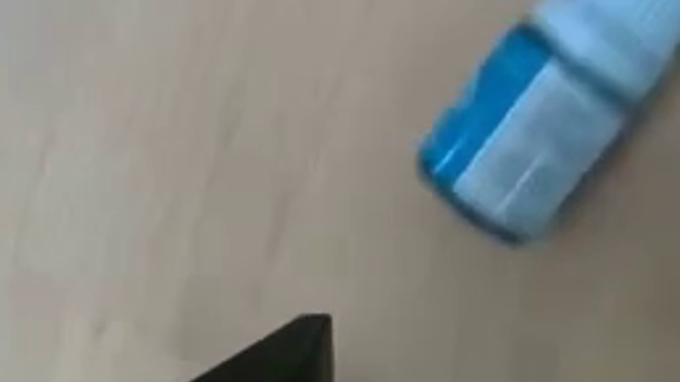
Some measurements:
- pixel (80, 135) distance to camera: 14.8 cm
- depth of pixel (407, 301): 12.4 cm
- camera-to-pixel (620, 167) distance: 10.9 cm
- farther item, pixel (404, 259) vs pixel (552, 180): Pixel (404, 259)
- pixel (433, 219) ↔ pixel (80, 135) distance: 6.4 cm
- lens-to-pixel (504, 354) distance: 11.8 cm
